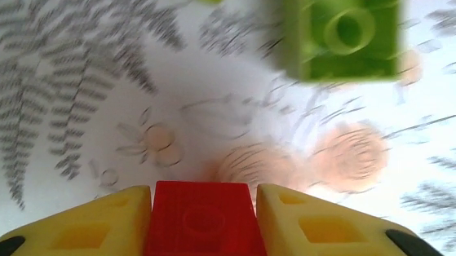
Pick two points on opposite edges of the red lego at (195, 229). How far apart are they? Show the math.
Physical size ~ 2.8 cm
Endpoints: (148, 229), (258, 229)
Apparent size = 258 - 148 = 110 px
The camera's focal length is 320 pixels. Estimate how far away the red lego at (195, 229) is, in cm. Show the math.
Depth = focal length * physical size / apparent size = 320 * 2.8 / 110 = 8.1 cm
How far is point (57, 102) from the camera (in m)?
0.117
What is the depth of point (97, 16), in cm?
11.4
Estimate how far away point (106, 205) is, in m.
0.078
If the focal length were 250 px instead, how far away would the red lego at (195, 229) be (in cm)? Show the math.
Depth = focal length * physical size / apparent size = 250 * 2.8 / 110 = 6.4 cm
